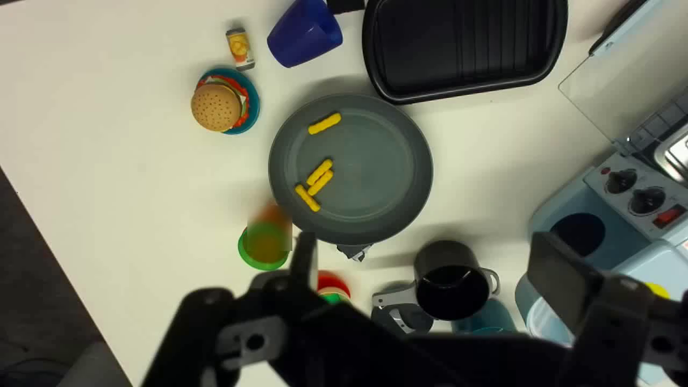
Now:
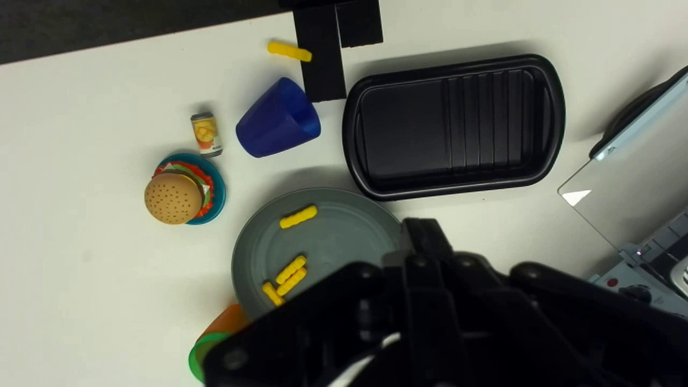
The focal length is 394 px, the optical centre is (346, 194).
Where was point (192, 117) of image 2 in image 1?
[227, 32]
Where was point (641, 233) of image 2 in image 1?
[635, 125]
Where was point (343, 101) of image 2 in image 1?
[362, 12]
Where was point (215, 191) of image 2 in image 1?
[250, 102]
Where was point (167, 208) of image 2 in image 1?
[212, 115]
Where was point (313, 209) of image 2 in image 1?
[337, 116]
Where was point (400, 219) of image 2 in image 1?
[416, 122]
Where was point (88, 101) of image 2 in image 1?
[134, 23]
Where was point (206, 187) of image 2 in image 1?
[243, 98]
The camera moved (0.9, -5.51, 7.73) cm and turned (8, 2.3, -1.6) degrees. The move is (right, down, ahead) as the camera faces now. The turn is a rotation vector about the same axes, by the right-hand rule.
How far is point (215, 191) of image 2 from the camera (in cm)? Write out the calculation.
In image 1: (250, 102)
Lens distortion: small
Without the rotation = (250, 102) rotated by (-8, -2.3, 1.6) degrees = (237, 155)
Shift in y = 155 - 191 = -36 px
Pixels from centre = 155 - 194 = -39 px
Depth = (focal length * move down - pixels from centre * move ahead) / shift = (394 * (-5.51) - (-39) * 7.73) / (-36) = (-2170.94 - (-301.47)) / (-36) = -1869.47 / (-36) = 51.9 cm
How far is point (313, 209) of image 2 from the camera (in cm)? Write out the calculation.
In image 1: (337, 116)
Lens distortion: small
Without the rotation = (337, 116) rotated by (-8, -2.3, 1.6) degrees = (323, 171)
Shift in y = 171 - 209 = -38 px
Pixels from centre = 171 - 194 = -23 px
Depth = (focal length * move down - pixels from centre * move ahead) / shift = (394 * (-5.51) - (-23) * 7.73) / (-38) = (-2170.94 - (-177.79)) / (-38) = -1993.15 / (-38) = 52.5 cm
